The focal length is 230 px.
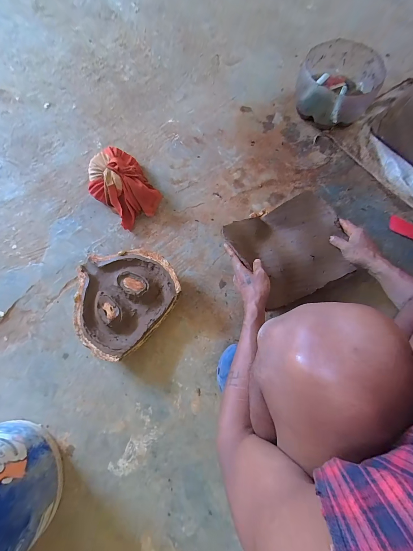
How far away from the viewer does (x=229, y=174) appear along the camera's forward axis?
2.435 ft

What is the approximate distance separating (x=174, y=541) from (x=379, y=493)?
2.005 ft

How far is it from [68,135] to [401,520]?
3.502 feet

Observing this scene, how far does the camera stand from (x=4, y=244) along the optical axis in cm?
69.3

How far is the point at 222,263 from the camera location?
66.6cm

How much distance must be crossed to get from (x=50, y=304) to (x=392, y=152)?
111.0 cm

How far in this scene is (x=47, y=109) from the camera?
0.83m

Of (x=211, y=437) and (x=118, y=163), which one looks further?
(x=118, y=163)

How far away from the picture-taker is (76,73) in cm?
87.3

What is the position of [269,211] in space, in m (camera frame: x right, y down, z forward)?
(0.179, -0.182, 0.665)

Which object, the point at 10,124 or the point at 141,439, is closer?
the point at 141,439

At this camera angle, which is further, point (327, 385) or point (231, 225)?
point (231, 225)

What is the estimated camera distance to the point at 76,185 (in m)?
0.74

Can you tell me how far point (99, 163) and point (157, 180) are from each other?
0.566 ft

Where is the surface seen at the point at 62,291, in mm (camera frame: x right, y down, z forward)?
(-408, 45, 657)

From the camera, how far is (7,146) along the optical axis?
2.548 ft

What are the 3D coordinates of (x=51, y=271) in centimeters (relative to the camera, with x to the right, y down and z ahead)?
(-45.0, -1.1, 67.2)

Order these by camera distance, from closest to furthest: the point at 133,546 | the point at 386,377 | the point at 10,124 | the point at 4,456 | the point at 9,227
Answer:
1. the point at 386,377
2. the point at 4,456
3. the point at 133,546
4. the point at 9,227
5. the point at 10,124

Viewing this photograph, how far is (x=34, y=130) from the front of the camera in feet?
2.62

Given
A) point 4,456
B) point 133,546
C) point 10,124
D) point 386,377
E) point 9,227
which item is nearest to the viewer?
point 386,377

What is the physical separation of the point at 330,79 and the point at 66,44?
3.348ft

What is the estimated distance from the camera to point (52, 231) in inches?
27.67

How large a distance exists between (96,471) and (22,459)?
6.39 inches
